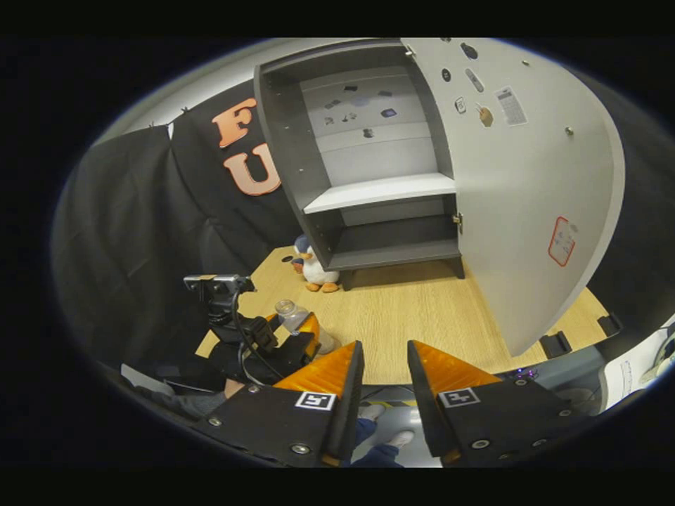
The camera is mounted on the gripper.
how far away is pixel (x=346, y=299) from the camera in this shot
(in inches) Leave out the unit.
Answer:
29
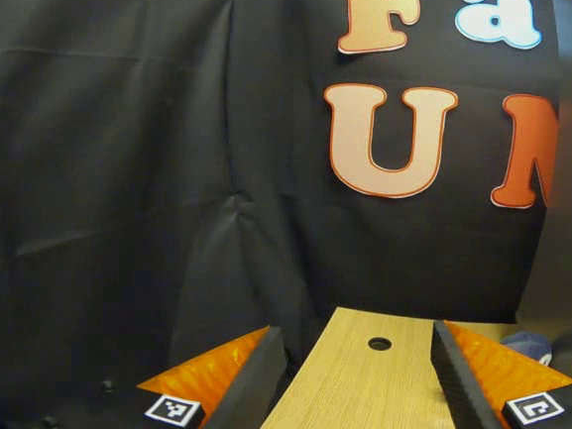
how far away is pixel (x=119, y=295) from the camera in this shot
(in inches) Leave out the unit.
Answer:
25
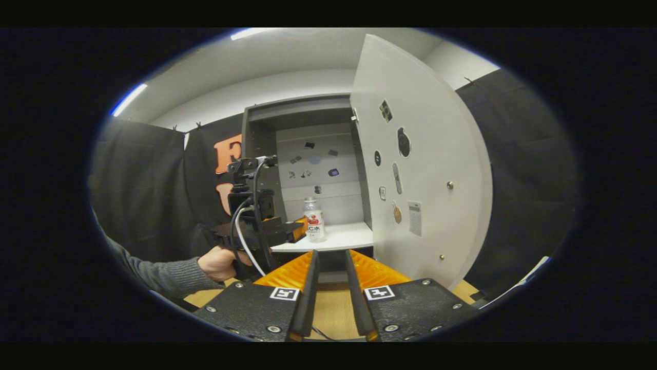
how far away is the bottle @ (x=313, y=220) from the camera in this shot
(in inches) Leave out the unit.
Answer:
21
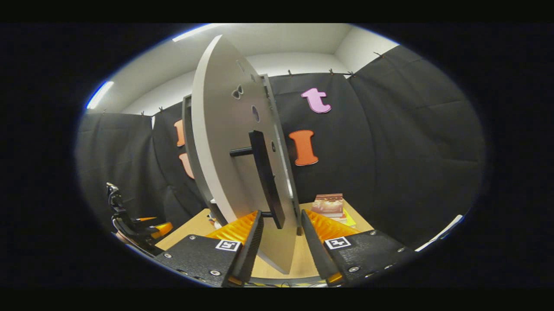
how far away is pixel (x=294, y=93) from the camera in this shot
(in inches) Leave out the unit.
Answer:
36
